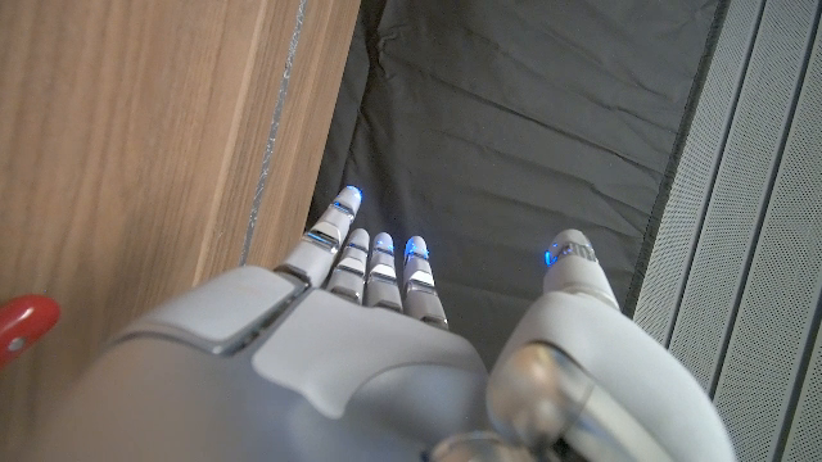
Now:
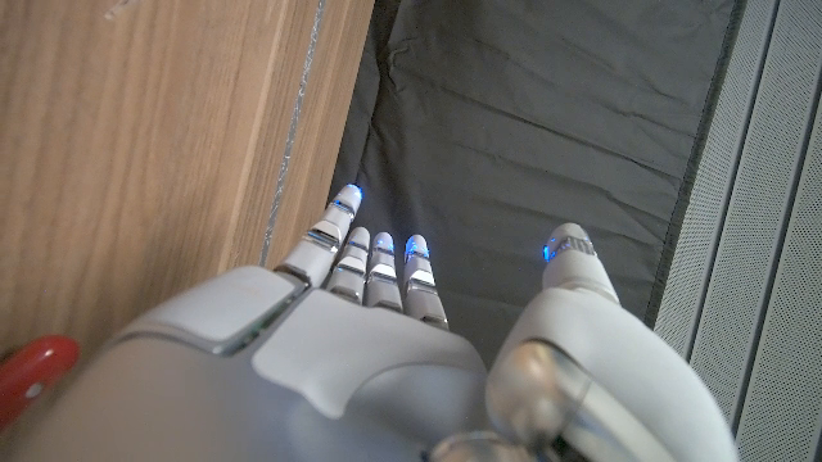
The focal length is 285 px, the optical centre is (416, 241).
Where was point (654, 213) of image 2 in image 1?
[636, 206]
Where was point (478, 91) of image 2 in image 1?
[467, 81]
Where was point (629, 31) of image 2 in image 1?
[617, 25]
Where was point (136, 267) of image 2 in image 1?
[117, 238]
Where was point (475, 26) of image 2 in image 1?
[466, 15]
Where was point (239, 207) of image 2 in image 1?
[223, 186]
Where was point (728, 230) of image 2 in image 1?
[708, 224]
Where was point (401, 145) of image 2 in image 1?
[390, 133]
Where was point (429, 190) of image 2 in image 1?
[418, 179]
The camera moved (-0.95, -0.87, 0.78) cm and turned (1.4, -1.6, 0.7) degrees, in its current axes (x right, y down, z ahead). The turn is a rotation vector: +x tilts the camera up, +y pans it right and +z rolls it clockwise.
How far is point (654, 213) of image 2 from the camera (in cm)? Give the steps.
Match in image 1: (636, 206)
Lens distortion: small
Without the rotation = (636, 206) rotated by (-1.4, 1.6, -0.7) degrees = (648, 210)
Parallax in x = 648 - 654 = -6 px, too small to triangulate
Estimated depth: about 68.5 cm
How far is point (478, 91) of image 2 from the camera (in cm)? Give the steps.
Match in image 1: (467, 81)
Lens distortion: small, but non-square pixels can throw off triangulation
Estimated depth: about 61.2 cm
